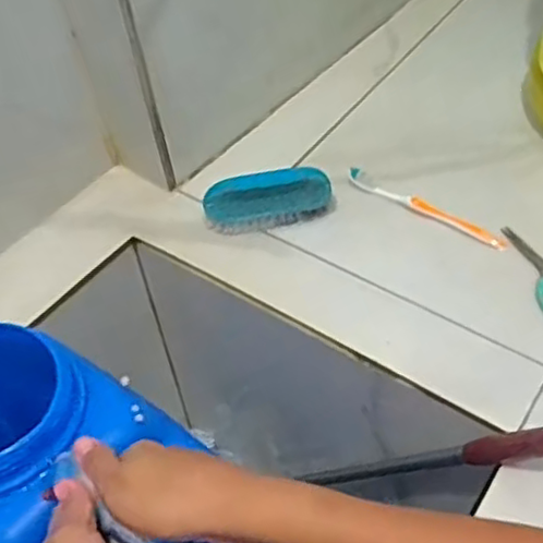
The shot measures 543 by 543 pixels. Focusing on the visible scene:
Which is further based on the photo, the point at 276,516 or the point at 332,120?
the point at 332,120

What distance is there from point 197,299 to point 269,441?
22.5cm

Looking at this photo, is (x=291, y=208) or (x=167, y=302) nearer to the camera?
(x=291, y=208)

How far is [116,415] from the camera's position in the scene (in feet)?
1.62

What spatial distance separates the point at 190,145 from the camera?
71.1cm

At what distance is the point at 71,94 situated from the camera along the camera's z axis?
0.68 m

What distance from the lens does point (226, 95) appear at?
2.365 ft

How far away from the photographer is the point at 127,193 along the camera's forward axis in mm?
717

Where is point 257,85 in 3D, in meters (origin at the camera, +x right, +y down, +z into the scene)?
(-0.012, -0.192, 0.749)

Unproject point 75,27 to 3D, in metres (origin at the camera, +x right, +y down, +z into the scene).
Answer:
(-0.167, -0.210, 0.649)

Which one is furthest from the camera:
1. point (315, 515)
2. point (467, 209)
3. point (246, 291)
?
point (467, 209)

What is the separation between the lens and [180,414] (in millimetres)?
886

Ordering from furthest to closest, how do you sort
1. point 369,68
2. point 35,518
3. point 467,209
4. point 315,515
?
point 369,68 → point 467,209 → point 35,518 → point 315,515

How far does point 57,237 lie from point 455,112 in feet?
1.42

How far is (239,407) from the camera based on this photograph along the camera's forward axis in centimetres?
87.6

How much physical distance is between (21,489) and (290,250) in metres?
0.32

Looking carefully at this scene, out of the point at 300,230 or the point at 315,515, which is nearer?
the point at 315,515

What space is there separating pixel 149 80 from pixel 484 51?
1.298 feet

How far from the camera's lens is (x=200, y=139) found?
0.72 m

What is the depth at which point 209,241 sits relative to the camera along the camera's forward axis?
0.68 m

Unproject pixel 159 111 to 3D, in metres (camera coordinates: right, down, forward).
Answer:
(-0.100, -0.145, 0.671)

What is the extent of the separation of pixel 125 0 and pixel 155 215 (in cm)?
19.7

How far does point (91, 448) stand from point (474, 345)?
0.32 m
